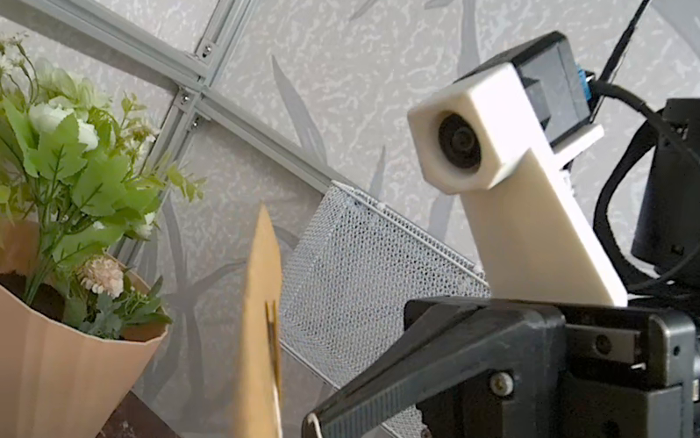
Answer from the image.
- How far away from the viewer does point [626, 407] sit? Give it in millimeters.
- 183 mm.
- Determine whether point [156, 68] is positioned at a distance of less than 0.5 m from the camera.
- No.
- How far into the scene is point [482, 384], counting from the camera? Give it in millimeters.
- 198 mm.
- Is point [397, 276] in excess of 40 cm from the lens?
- Yes.
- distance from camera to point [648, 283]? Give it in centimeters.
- 25.7 cm.
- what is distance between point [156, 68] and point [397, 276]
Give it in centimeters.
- 36.5 cm.
